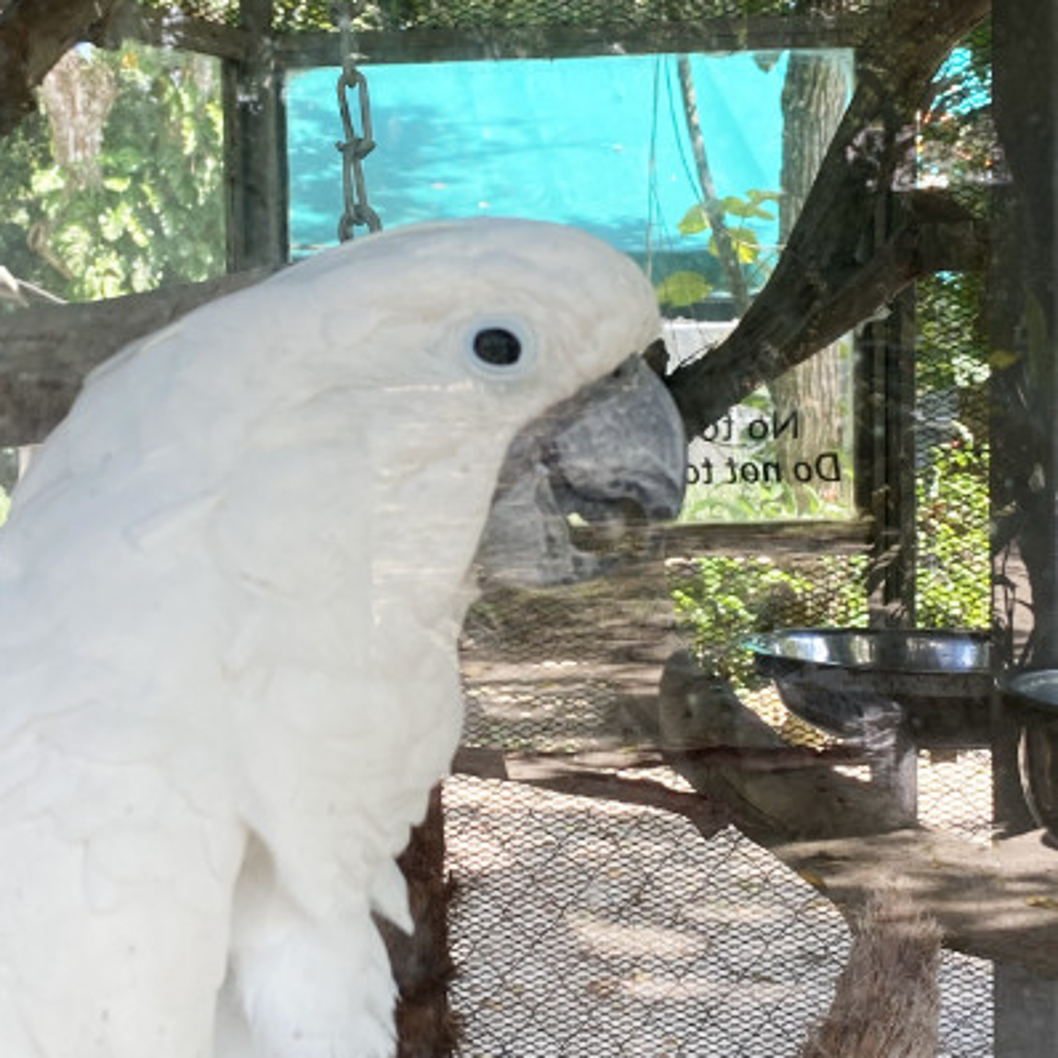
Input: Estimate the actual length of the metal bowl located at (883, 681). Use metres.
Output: 0.24 m
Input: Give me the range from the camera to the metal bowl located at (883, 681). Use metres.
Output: 2.15 m
